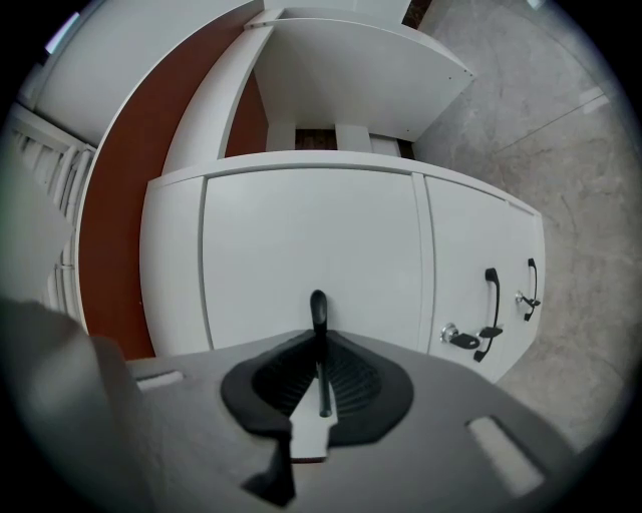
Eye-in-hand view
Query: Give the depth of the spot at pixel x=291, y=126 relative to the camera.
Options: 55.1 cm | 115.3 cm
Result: 55.1 cm
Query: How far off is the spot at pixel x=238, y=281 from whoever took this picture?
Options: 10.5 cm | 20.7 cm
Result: 10.5 cm
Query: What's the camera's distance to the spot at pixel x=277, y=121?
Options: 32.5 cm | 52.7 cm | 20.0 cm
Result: 52.7 cm
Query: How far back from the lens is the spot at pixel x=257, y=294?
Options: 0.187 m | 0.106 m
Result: 0.106 m
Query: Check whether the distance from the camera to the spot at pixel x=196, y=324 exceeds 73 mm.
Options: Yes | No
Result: Yes
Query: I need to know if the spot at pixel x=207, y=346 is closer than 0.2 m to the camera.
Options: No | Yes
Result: Yes
